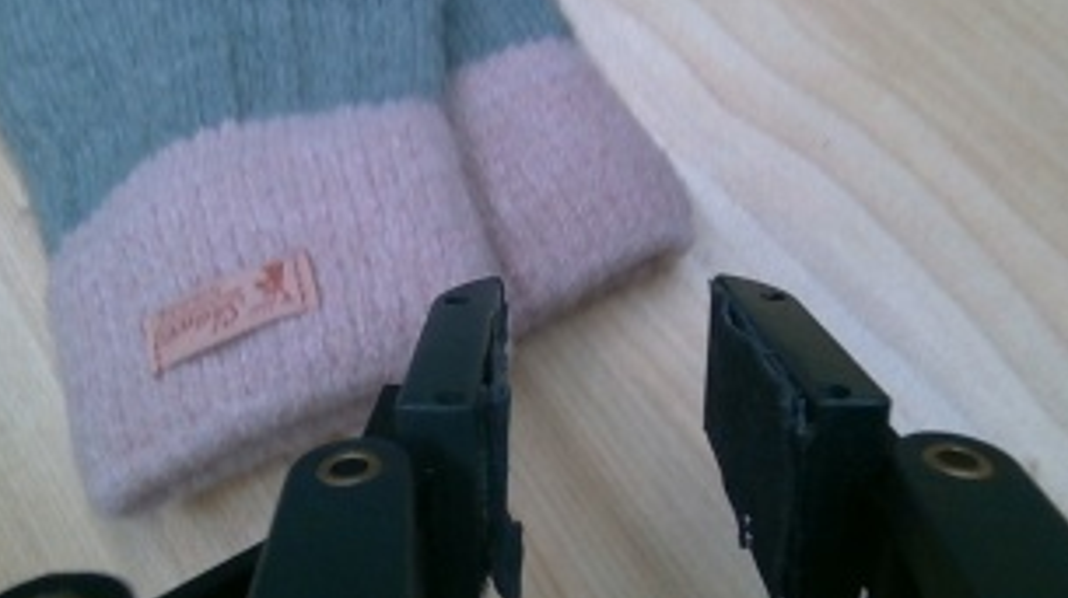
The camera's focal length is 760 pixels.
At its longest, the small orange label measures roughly 3.1cm.
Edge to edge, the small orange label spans 1.0cm.
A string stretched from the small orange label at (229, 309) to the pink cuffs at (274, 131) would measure 3.6cm.
